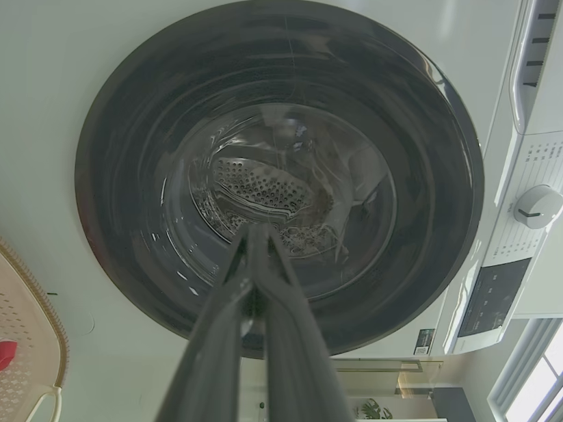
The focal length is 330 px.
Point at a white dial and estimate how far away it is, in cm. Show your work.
Position in the image: (538, 206)
Opposite edges: (526, 226), (551, 186)
Apparent size = √((551 - 526)² + (226 - 186)²) = 47 px
Actual size ≈ 5.8 cm
Distance = focal length · actual size / apparent size = 330 · 5.8 / 47 = 40.7 cm
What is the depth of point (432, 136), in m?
0.338
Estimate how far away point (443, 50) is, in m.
0.315
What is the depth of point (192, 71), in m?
0.332
